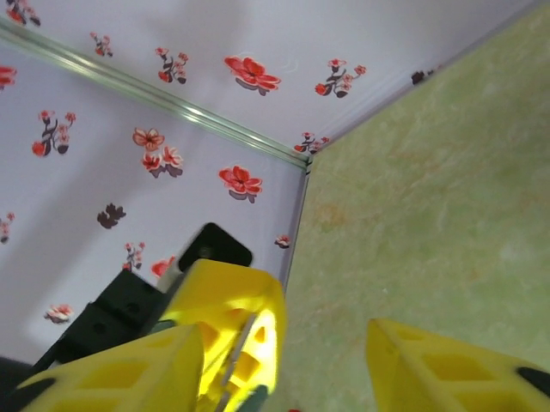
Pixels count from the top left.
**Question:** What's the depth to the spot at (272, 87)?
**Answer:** 702 millimetres

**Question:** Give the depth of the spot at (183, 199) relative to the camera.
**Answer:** 788 millimetres

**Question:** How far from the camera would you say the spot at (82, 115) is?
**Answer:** 728 millimetres

